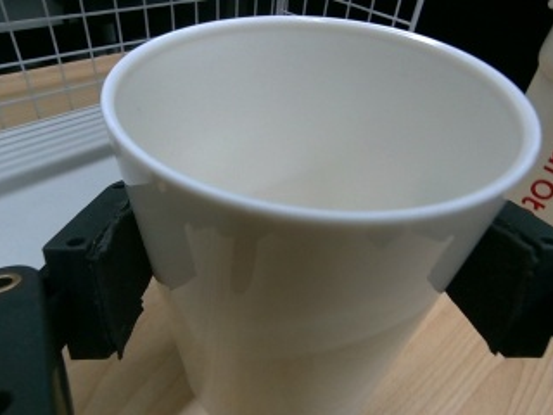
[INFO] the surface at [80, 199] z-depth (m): 0.223
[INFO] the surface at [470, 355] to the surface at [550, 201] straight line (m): 0.104
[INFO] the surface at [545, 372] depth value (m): 0.188
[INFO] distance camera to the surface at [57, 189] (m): 0.228
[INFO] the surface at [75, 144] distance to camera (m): 0.264
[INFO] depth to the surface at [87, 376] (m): 0.160
